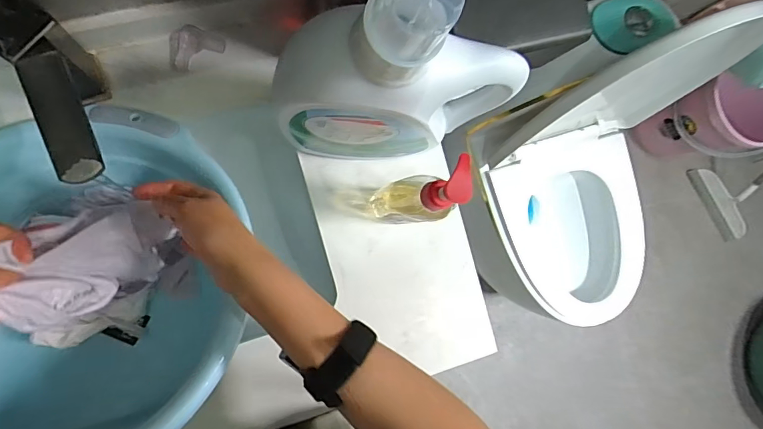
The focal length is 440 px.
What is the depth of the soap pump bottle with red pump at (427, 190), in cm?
45.3
